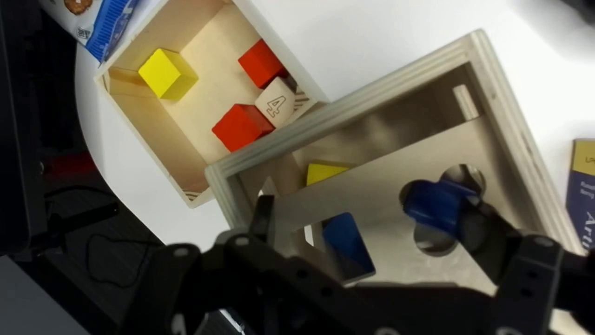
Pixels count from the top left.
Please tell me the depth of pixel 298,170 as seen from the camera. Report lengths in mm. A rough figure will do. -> 289mm.
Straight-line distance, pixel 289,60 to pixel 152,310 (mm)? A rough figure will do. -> 203mm.
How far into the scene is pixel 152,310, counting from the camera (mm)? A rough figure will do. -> 84mm.
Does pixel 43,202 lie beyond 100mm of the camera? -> Yes.
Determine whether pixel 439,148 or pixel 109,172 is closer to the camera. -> Pixel 439,148.
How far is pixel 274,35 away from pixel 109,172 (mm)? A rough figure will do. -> 225mm.
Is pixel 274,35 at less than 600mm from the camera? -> Yes.
